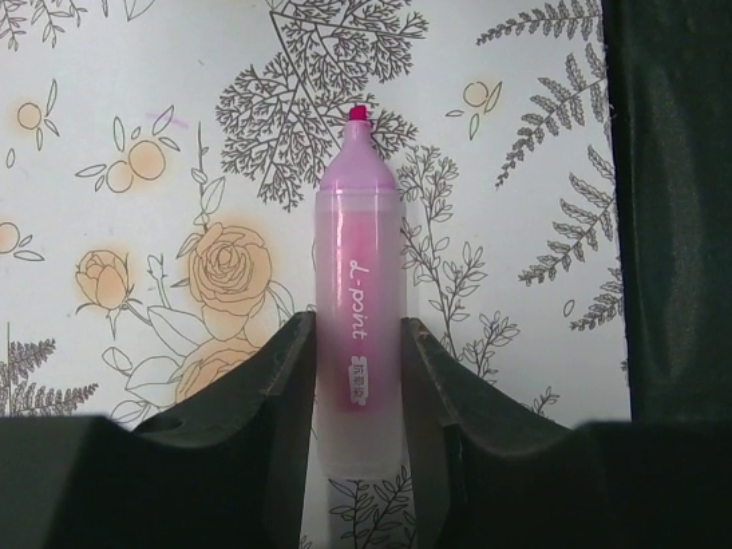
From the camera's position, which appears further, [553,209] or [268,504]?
[553,209]

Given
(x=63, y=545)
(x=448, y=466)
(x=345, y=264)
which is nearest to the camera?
(x=63, y=545)

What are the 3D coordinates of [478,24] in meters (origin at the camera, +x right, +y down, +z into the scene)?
(0.034, -0.074, 0.155)

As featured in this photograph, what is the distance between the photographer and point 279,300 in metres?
0.16

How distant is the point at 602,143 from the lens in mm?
151

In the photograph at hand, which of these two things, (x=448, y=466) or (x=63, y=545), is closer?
(x=63, y=545)

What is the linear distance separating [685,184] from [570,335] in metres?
0.06

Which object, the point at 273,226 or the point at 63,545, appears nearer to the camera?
the point at 63,545

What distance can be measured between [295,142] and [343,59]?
2.9 cm

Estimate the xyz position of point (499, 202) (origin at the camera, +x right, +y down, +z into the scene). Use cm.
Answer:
(3.9, -2.1, 15.3)

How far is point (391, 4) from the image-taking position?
15.6 centimetres

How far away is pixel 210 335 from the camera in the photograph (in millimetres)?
158

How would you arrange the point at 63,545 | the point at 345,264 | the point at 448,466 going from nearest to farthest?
the point at 63,545, the point at 448,466, the point at 345,264

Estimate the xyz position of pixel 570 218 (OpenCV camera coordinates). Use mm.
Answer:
(59, -16, 152)

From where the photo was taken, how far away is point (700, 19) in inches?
5.93

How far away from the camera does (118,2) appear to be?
6.38 inches

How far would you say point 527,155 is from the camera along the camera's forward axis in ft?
0.50

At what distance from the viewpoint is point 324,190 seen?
0.478 ft

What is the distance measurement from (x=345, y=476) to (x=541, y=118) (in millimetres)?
117

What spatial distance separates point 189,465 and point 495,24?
152 mm

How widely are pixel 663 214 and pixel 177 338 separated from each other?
147 millimetres

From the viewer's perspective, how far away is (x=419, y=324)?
0.13 meters

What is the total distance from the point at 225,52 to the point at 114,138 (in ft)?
0.14
